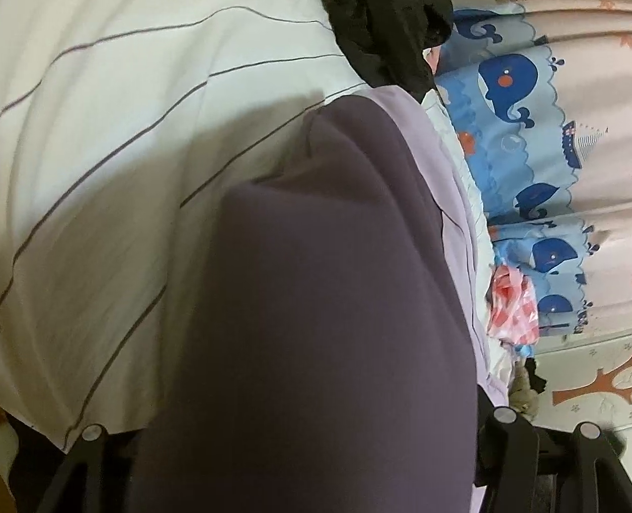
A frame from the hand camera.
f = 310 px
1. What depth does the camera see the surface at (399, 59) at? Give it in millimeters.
Roughly 452 mm
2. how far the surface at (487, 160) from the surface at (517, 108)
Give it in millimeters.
Roughly 252 mm
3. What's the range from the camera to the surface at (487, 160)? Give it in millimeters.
Roughly 1051 mm
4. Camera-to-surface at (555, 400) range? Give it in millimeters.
Roughly 1308 mm
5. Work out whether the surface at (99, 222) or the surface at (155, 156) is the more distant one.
The surface at (155, 156)
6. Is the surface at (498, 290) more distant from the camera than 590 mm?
Yes
